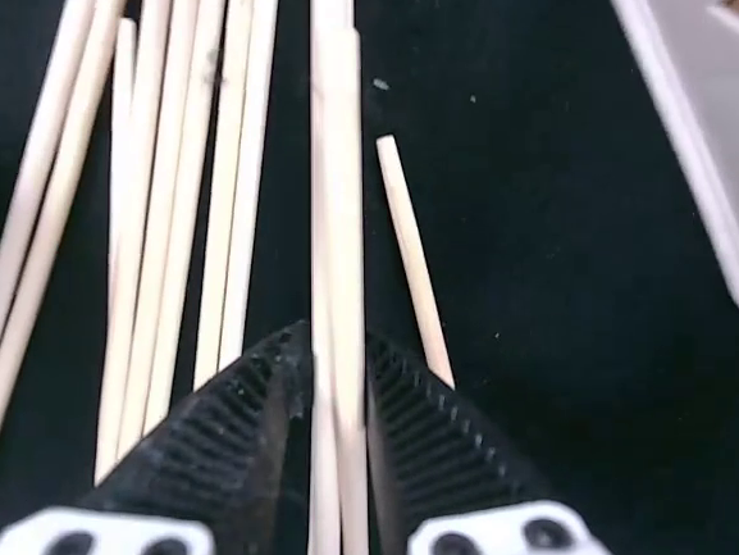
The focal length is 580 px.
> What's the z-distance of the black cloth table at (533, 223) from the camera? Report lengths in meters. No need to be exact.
0.15 meters.
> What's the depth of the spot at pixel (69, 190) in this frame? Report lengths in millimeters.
150 millimeters.
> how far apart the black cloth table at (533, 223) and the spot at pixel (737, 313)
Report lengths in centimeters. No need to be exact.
6 centimeters.
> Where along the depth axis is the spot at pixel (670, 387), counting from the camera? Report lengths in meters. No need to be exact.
0.16 meters.
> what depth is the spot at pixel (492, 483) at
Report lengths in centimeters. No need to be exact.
9 centimeters.
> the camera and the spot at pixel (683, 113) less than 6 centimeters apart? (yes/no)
No.
